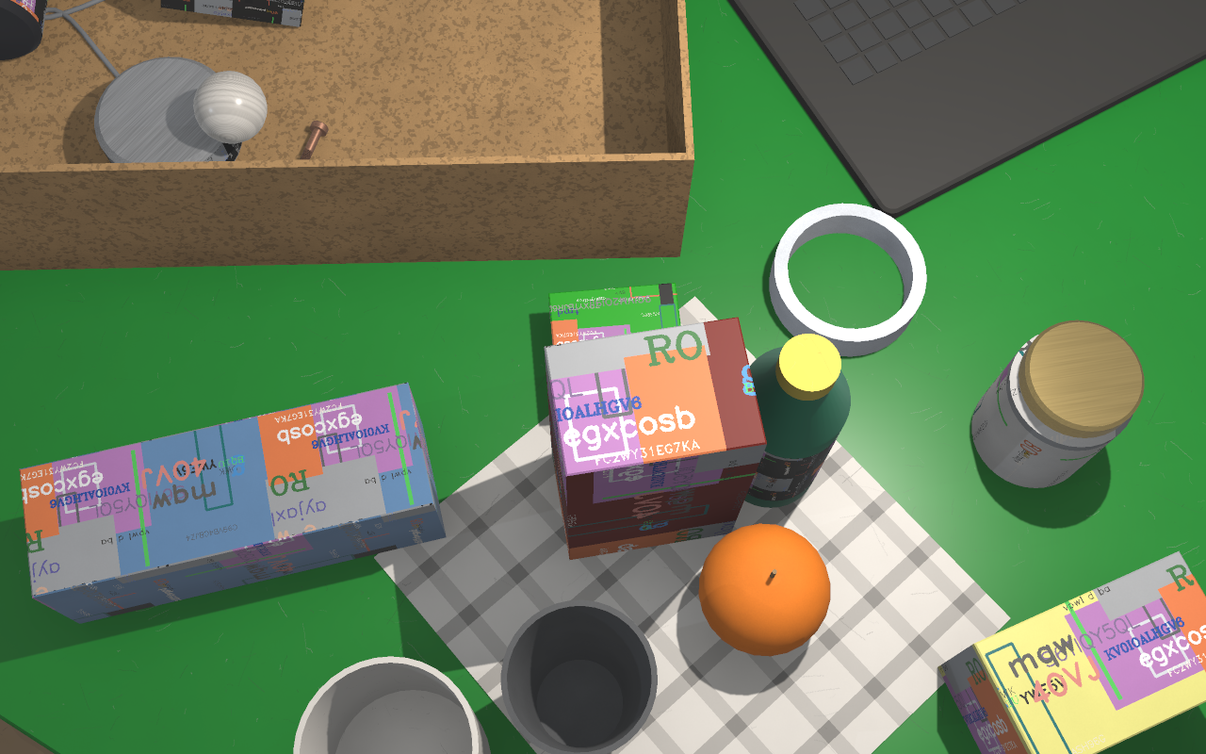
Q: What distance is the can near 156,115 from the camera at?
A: 32.8 inches
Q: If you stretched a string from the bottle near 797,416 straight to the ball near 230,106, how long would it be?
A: 15.0 inches
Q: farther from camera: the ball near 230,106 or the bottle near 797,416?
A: the ball
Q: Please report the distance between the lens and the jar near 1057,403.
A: 27.9 inches
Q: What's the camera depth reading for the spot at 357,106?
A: 34.7 inches
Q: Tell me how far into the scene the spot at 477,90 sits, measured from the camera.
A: 34.9 inches
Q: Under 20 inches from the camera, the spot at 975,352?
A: no
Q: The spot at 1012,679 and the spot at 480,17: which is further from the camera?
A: the spot at 480,17
